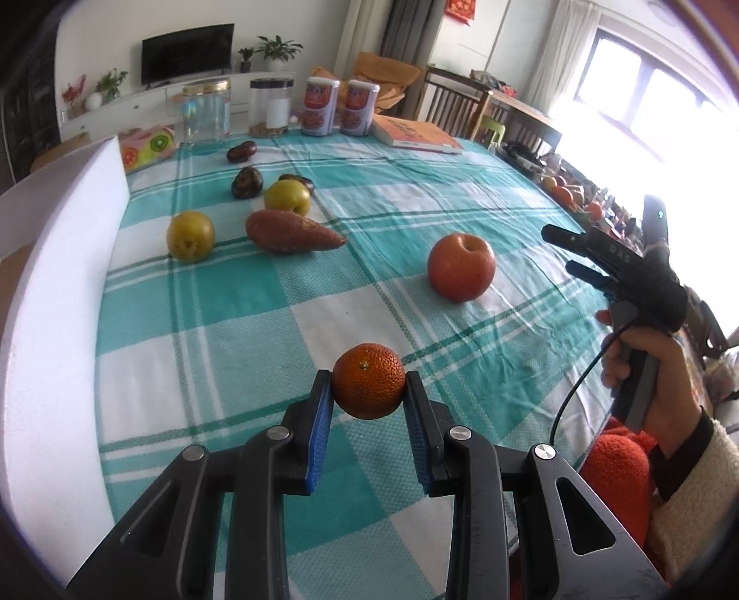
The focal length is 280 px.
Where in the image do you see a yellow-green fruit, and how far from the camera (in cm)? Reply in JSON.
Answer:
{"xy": [190, 237], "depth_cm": 20.9}

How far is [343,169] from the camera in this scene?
1.324 feet

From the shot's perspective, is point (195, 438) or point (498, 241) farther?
point (498, 241)

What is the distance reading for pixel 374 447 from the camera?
0.559ft

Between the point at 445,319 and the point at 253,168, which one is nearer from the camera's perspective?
the point at 445,319

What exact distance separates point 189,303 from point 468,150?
732 millimetres

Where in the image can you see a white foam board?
(60, 286)

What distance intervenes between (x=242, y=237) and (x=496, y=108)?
313.2 centimetres

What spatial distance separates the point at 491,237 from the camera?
0.369 metres

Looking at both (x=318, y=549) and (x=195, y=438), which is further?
(x=195, y=438)

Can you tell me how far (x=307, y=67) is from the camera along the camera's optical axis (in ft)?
6.416

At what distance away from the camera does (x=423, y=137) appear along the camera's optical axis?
54.2 cm

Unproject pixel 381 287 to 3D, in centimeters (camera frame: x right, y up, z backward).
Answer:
(1.4, 1.6, -25.8)

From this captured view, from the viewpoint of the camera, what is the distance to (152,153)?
32.0 centimetres

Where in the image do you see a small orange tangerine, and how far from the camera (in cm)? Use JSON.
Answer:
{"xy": [368, 387], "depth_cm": 10.8}

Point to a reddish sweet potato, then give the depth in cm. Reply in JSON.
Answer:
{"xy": [289, 232], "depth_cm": 23.8}

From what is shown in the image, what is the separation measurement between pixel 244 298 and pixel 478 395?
0.678ft

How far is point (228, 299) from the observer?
0.712 feet

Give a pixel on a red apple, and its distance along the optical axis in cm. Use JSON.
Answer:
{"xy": [461, 267], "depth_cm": 24.0}

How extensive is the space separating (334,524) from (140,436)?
14.0cm

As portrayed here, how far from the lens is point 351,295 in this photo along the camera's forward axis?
24.8 centimetres

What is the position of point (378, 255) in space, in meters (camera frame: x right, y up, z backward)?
(0.012, 0.052, -0.288)
